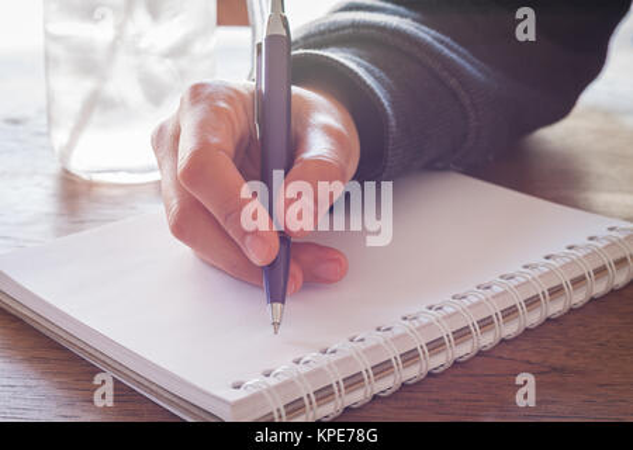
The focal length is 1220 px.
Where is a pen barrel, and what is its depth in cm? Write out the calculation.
Position in the image: (275, 149)
Edges: (275, 34), (277, 301)
Size in pixels = √((277 - 275)² + (301 - 34)²) = 267 px
Actual size ≈ 10.2 cm
Depth = focal length × actual size / size in pixels = 1220 × 10.2 / 267 = 46.6 cm
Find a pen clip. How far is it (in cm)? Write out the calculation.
Position in the image: (258, 90)
Edges: (258, 139), (259, 41)
Size in pixels = √((259 - 258)² + (139 - 41)²) = 98 px
Actual size ≈ 3.8 cm
Depth = focal length × actual size / size in pixels = 1220 × 3.8 / 98 = 47.3 cm
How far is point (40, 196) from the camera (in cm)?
58.1
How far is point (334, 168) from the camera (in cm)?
46.6
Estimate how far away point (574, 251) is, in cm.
49.4
